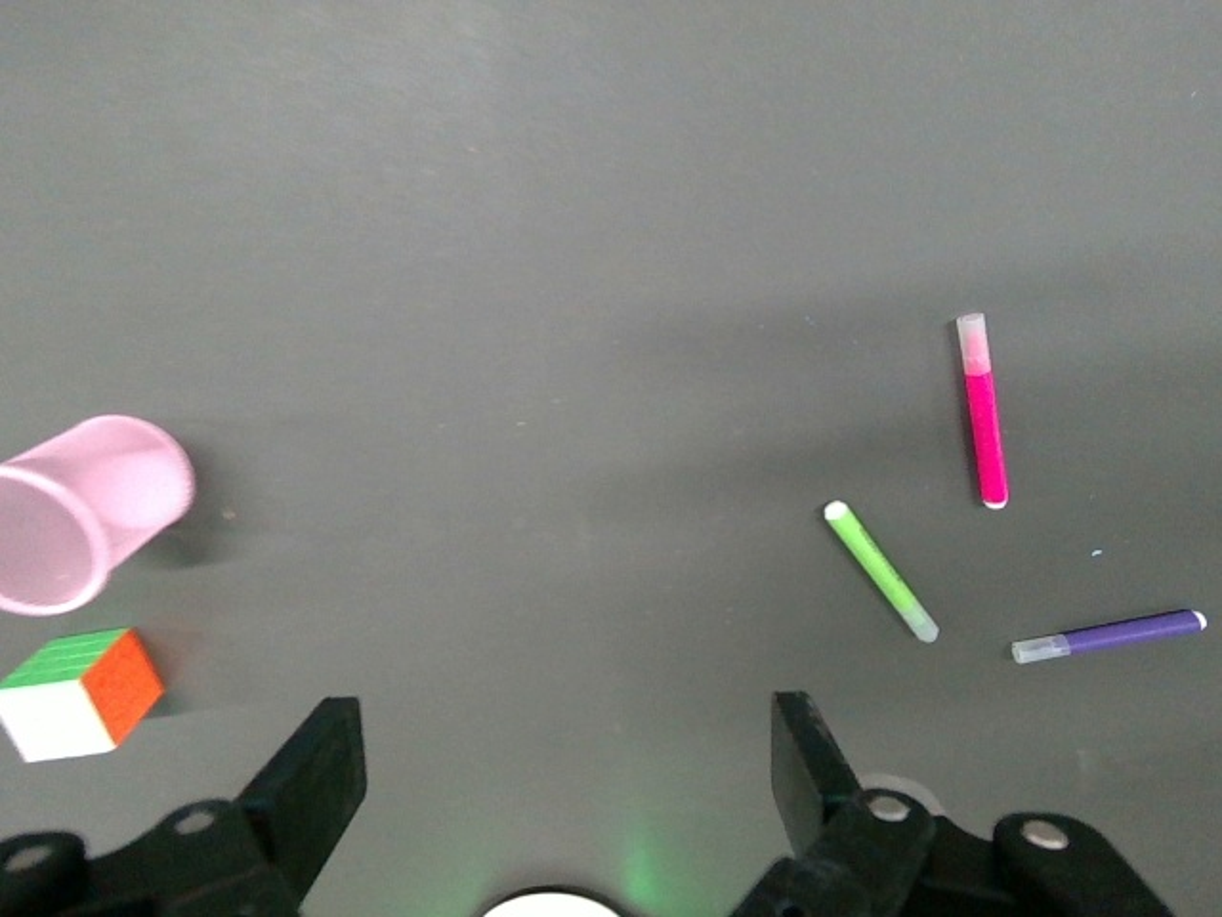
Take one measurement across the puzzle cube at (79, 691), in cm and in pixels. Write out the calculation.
True size: about 8.2 cm
Edge pixels: (72, 637), (89, 753)
Size in pixels = sqrt((89 - 72)^2 + (753 - 637)^2) = 117 px
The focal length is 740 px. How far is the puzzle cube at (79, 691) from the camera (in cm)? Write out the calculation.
Depth = focal length * true size / size in pixels = 740 * 8.2 / 117 = 51.9 cm
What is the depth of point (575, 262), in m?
0.431
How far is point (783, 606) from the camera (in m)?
0.522
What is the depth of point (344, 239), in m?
0.426
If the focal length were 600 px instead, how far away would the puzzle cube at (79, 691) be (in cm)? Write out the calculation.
Depth = focal length * true size / size in pixels = 600 * 8.2 / 117 = 42.1 cm
